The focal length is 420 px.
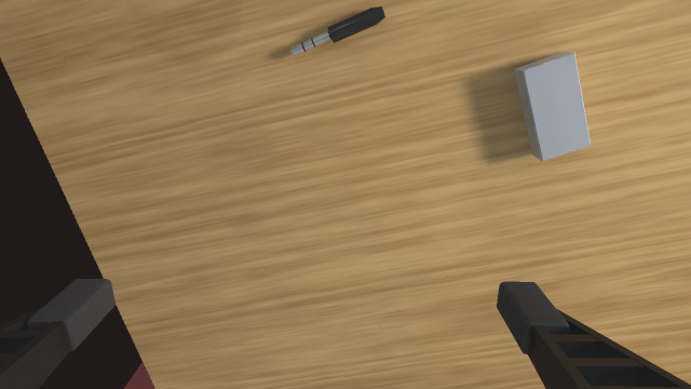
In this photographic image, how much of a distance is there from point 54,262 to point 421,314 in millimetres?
583

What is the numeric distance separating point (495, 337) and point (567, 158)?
16.8 cm

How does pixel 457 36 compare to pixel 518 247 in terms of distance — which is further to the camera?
pixel 518 247

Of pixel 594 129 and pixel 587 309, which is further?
pixel 587 309

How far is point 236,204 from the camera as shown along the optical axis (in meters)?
0.34

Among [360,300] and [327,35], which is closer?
[327,35]

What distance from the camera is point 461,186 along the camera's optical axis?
332 mm

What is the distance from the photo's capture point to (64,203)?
0.69 meters

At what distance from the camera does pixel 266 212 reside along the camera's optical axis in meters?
0.34

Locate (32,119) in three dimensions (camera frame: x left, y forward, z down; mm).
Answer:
(241, 327, -58)

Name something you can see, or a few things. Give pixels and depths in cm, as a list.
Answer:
- block (553, 106): 29.1 cm
- plug (342, 29): 28.6 cm

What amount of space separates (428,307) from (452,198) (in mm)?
102

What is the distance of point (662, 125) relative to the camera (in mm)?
311

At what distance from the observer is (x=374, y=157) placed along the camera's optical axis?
0.33 metres

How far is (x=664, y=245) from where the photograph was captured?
34.2 cm

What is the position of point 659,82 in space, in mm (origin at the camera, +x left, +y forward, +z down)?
(-222, 301, -79)

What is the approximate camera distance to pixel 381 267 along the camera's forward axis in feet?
1.18

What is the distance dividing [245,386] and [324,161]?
23.6 cm
